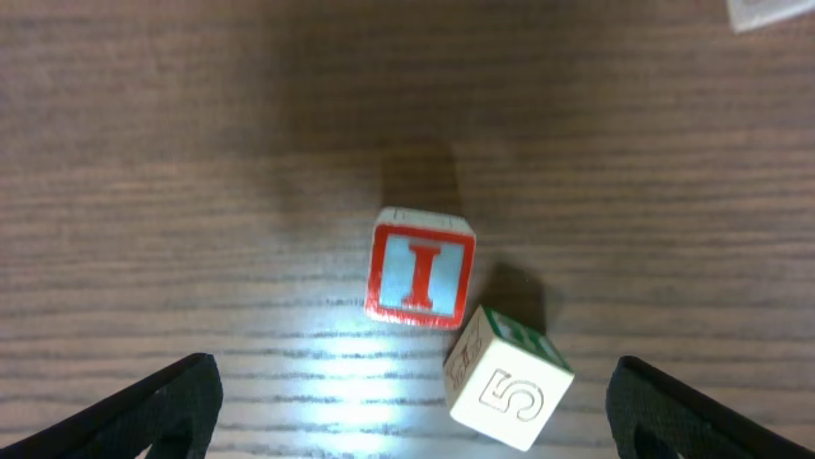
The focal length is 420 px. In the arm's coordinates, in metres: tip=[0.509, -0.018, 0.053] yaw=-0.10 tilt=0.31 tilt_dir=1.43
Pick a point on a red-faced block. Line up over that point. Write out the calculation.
Red-faced block: pixel (423, 254)
Spot straight below the gripper: (406, 326)
Gap right in the picture ≈ 0.005 m
Gap up in the picture ≈ 0.023 m
Picture right, in the arm's axes = (cos(yaw), sin(yaw)) = (cos(-0.10), sin(-0.10)) = (0.995, -0.100)
Picture up, in the arm's axes = (-sin(yaw), cos(yaw)) = (0.100, 0.995)
Move = gap right × picture right + gap up × picture up = 0.005 × (0.995, -0.100) + 0.023 × (0.100, 0.995) = (0.007, 0.022) m
Goal = tip + move = (0.509, -0.018) + (0.007, 0.022) = (0.516, 0.004) m
Distance to move = √(0.007² + 0.022²) = 0.023 m
Already lined up (within 0.02 m)? 0.023 ≥ 0.02, so no
